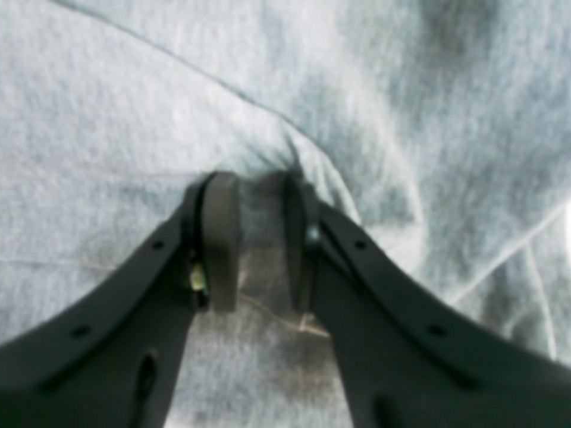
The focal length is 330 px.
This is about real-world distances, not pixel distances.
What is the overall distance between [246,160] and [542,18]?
0.094 meters

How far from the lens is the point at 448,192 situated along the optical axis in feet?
0.352

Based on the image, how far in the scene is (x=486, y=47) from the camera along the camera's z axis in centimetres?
9.9

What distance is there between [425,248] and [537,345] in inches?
1.87

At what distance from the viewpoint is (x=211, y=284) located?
0.299 ft

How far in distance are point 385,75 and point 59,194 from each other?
0.367ft

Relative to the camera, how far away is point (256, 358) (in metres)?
0.112

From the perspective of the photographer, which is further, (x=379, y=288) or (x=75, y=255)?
(x=75, y=255)

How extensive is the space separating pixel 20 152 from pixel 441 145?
0.134m

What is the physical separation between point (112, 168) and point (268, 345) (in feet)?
0.259

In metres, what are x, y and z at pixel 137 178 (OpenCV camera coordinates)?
(-0.049, -0.012, 0.103)

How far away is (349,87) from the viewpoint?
101 mm

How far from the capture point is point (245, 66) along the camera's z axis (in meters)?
0.101

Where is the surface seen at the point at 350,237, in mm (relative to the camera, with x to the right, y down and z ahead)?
(16, 6, 84)

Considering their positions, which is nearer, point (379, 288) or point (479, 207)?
point (379, 288)

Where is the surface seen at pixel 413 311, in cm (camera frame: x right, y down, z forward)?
(2.4, 1.8, 6.2)

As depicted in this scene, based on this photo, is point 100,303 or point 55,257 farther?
point 55,257

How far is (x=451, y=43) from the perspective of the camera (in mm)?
100

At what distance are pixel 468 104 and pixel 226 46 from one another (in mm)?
76

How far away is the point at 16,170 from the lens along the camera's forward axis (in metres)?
0.100

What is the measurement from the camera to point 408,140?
0.344 ft
